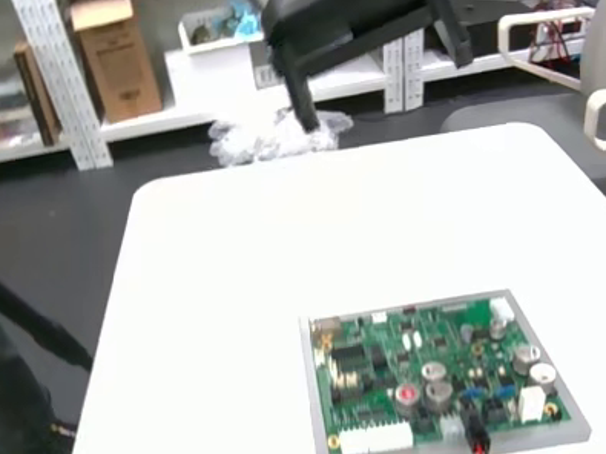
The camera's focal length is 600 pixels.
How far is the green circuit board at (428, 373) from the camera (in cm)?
49.2
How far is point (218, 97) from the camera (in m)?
2.581
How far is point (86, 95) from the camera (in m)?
2.474
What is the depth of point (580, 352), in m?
0.686
